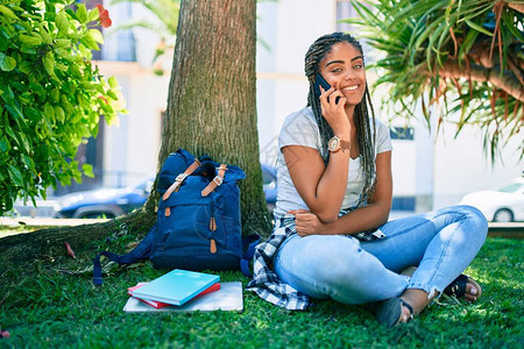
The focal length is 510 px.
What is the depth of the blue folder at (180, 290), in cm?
208.2
